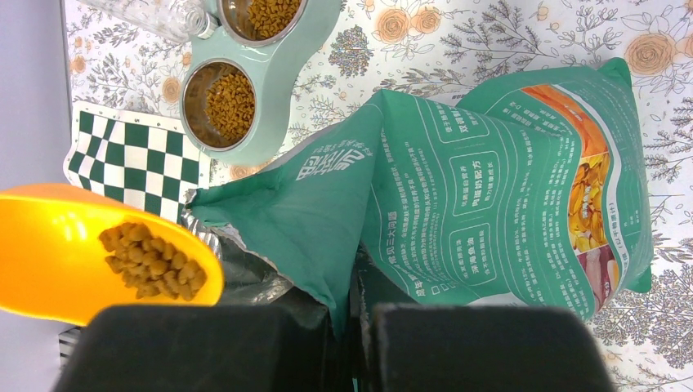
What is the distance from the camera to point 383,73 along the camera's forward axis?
434 mm

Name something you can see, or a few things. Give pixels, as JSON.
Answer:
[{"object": "clear ribbed container", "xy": [156, 16]}, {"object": "scoop", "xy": [57, 254]}]

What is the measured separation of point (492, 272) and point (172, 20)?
1.842 ft

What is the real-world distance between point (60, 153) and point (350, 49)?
653mm

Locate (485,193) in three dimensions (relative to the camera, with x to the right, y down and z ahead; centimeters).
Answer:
(7.0, -0.3, 18.0)

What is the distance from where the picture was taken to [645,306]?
363 millimetres

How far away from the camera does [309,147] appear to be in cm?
14.6

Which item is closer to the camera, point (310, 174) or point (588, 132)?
point (310, 174)

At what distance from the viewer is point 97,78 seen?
24.12 inches

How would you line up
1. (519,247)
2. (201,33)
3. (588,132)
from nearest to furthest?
1. (519,247)
2. (588,132)
3. (201,33)

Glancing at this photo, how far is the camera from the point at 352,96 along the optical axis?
1.479 feet

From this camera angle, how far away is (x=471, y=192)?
0.178 metres

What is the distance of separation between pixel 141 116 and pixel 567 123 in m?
0.603

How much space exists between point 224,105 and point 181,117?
62mm

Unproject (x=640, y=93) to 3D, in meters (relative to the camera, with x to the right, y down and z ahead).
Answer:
(0.287, -0.106, 0.346)

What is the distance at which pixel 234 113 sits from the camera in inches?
18.70

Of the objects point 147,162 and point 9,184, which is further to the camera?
point 9,184

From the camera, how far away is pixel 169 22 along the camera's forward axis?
20.12 inches
